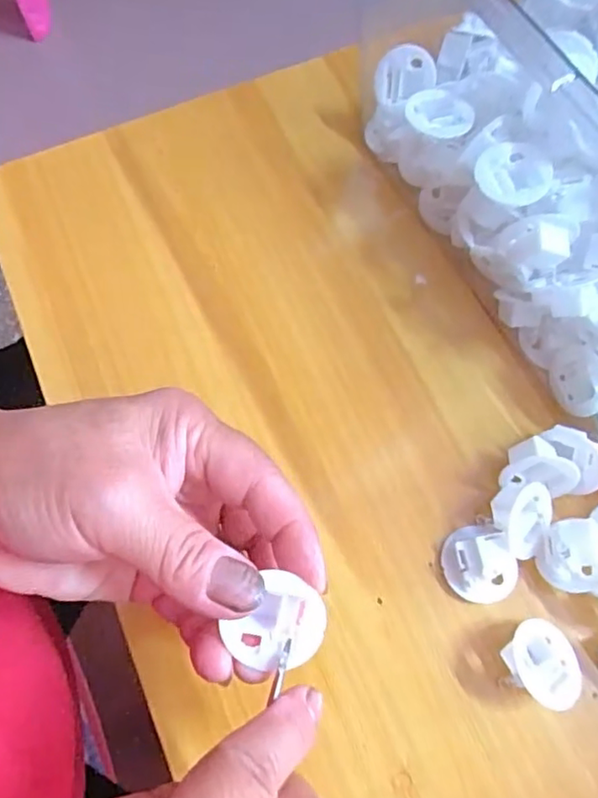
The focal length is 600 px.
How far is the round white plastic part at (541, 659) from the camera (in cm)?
24.7
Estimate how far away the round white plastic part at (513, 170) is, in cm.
26.5
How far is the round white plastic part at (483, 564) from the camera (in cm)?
26.0
